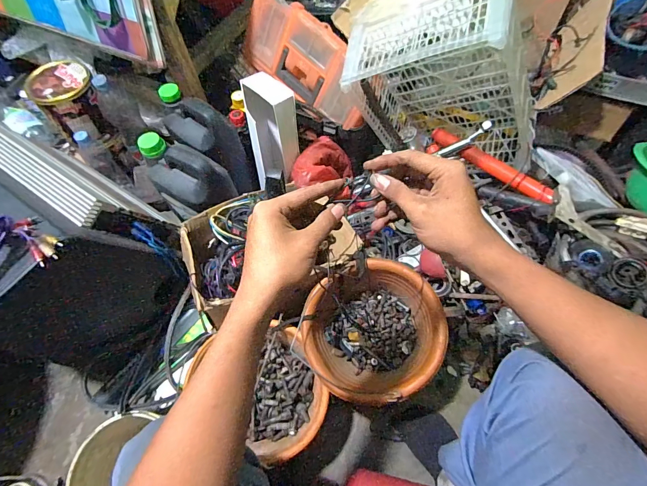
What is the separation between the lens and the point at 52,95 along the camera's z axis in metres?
0.840

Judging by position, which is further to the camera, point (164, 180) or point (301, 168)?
point (301, 168)

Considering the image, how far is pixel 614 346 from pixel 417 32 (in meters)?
0.628

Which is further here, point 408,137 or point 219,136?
point 408,137

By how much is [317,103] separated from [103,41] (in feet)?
1.646

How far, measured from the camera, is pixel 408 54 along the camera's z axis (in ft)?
2.135

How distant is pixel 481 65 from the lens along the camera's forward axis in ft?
2.521

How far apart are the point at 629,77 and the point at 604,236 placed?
1.515 feet

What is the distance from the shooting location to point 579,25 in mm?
884

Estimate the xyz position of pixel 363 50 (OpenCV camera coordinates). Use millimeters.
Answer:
(83, -396, 728)

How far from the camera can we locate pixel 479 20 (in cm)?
58.9

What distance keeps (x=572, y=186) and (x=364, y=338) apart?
597mm

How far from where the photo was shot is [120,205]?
2.237 ft

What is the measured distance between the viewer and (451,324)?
2.668 feet

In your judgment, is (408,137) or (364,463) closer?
(364,463)

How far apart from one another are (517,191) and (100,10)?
99.3 cm

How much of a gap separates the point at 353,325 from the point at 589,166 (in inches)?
32.01

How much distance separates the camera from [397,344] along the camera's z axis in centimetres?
71.7

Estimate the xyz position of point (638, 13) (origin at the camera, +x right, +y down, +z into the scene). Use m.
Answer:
(0.756, -0.551, 0.847)

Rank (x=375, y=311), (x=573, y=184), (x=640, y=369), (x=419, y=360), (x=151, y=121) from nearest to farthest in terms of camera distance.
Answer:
(x=640, y=369) < (x=419, y=360) < (x=375, y=311) < (x=573, y=184) < (x=151, y=121)

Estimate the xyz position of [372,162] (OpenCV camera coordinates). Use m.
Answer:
(0.051, -0.083, 0.367)

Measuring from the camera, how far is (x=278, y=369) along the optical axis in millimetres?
702

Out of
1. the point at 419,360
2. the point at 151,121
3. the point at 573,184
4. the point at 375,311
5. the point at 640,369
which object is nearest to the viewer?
the point at 640,369
